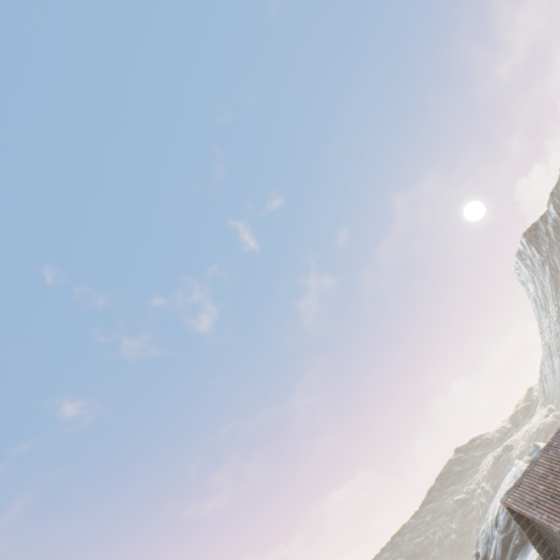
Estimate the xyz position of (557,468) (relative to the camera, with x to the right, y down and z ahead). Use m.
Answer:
(13.13, 8.93, 14.14)

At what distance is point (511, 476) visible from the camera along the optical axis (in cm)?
2978

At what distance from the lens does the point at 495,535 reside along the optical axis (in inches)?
1063

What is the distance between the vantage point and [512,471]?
3021 centimetres

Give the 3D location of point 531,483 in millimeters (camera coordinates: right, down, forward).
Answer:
(12000, 9740, 14299)

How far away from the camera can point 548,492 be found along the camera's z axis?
1346 centimetres

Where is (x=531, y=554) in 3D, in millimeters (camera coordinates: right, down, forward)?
(18175, 19867, 21378)

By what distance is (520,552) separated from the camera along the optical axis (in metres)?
23.5

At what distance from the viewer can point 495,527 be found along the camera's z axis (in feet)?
89.3

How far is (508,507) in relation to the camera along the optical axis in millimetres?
14413

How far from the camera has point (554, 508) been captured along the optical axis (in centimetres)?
1265

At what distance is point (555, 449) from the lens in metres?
15.0
